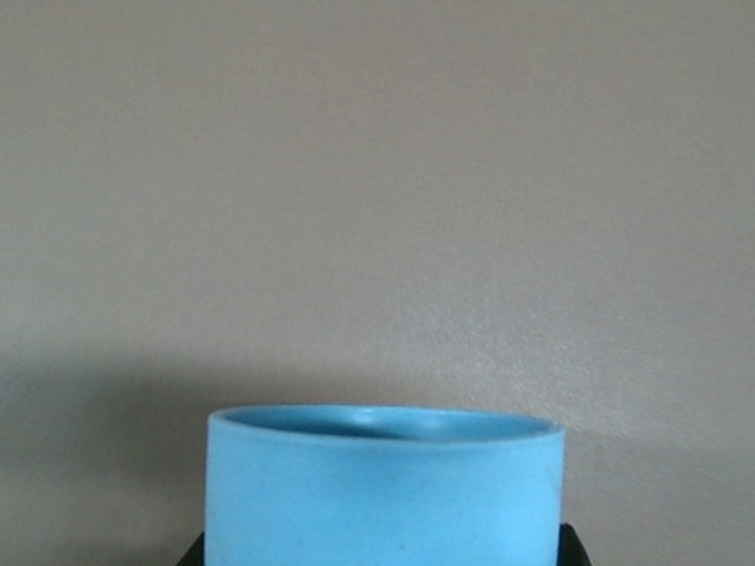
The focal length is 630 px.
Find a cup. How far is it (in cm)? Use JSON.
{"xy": [384, 537], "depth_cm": 10.5}
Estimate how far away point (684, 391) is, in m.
0.213
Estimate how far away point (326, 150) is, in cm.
21.2
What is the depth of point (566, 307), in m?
0.213
